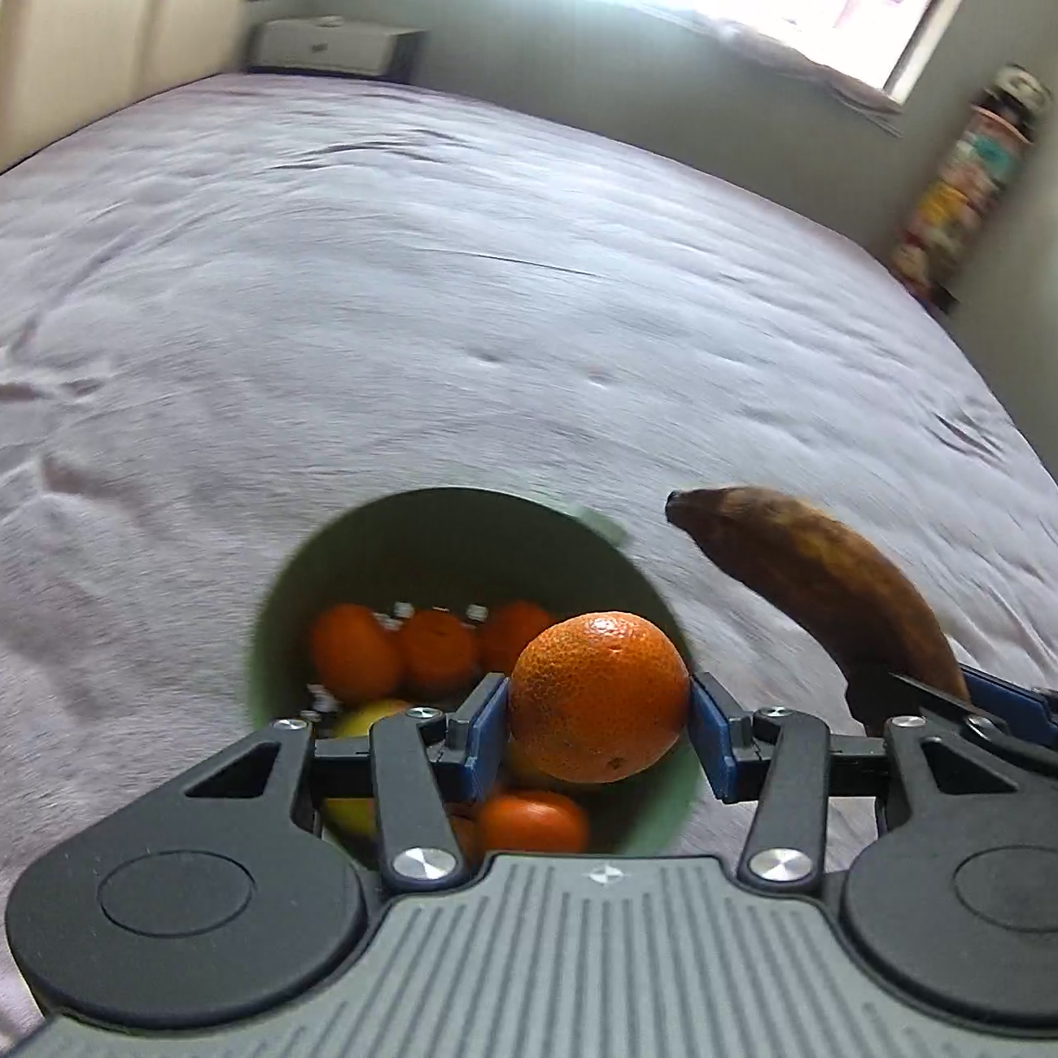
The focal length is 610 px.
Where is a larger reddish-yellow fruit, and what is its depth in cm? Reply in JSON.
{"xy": [599, 688], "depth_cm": 12.8}
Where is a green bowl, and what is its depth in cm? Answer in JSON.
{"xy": [449, 548], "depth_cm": 29.8}
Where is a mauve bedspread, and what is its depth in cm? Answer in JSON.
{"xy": [246, 310], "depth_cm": 43.1}
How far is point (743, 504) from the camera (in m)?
0.17
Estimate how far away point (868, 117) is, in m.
1.77
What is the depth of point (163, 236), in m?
0.47
